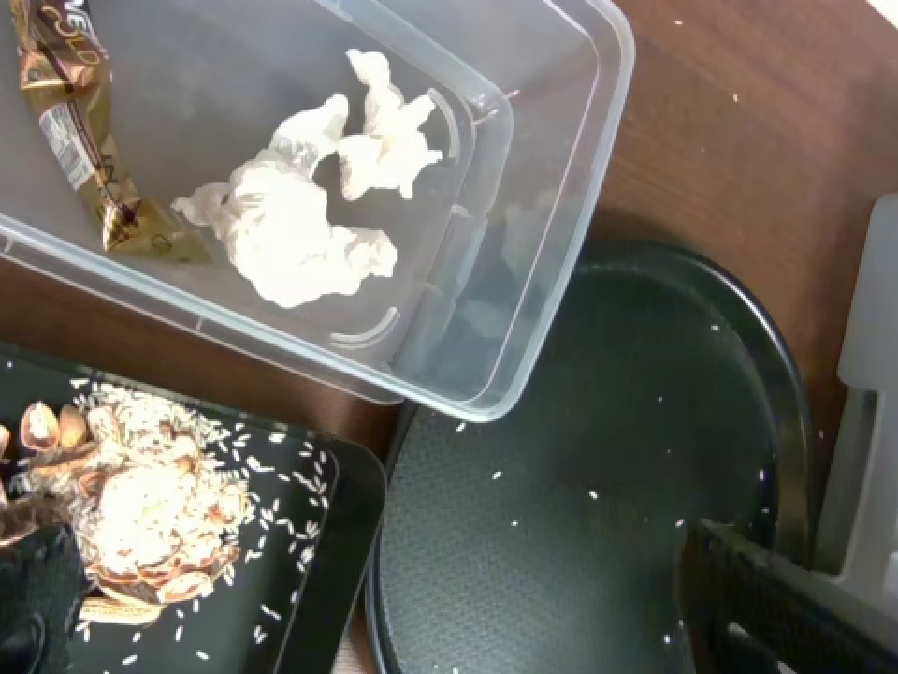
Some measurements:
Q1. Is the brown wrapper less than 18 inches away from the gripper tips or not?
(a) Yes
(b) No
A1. a

